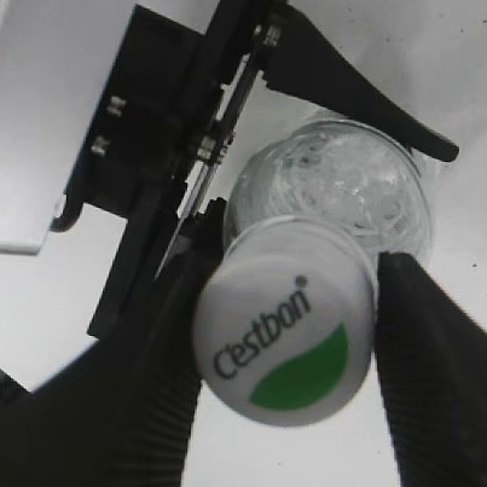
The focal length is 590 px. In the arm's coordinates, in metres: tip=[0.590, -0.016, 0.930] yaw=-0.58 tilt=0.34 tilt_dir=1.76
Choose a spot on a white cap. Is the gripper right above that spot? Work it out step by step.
White cap: at (287, 312)
Spot straight below the gripper: (293, 299)
Error right in the picture ≈ 0.006 m
Error up in the picture ≈ 0.010 m (as if seen from straight overhead; perspective puts the point's pixel below the landing spot)
Picture right, in the arm's axes = (cos(yaw), sin(yaw)) = (cos(-0.58), sin(-0.58)) = (0.836, -0.548)
Picture up, in the arm's axes = (-sin(yaw), cos(yaw)) = (0.548, 0.836)
Move = error right · picture right + error up · picture up = 0.006 · (0.836, -0.548) + 0.010 · (0.548, 0.836) = (0.010, 0.005) m
Target = tip + move = (0.590, -0.016) + (0.010, 0.005) = (0.600, -0.011) m
Distance to move = √(0.010² + 0.005²) = 0.011 m
Lined up (within 0.02 m)? 0.011 < 0.02, so yes
